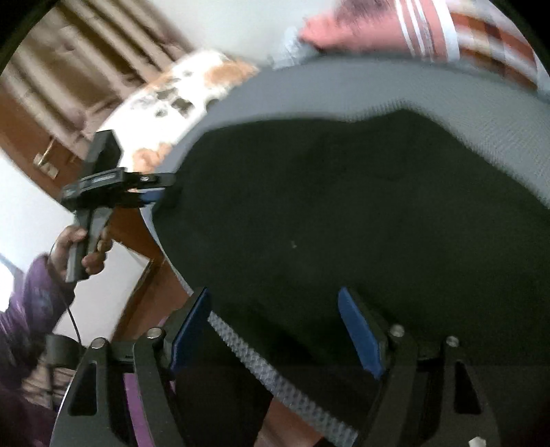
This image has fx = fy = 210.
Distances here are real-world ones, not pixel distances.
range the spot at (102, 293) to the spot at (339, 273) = 148 cm
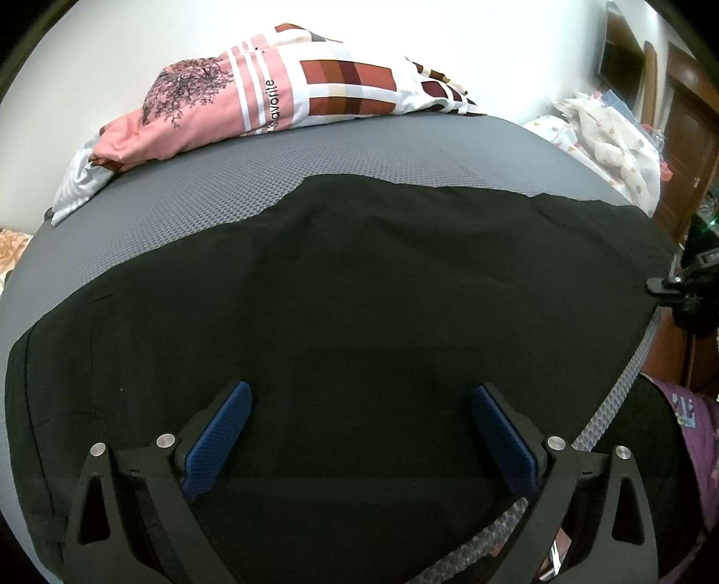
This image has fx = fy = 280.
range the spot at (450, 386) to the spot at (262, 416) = 8 cm
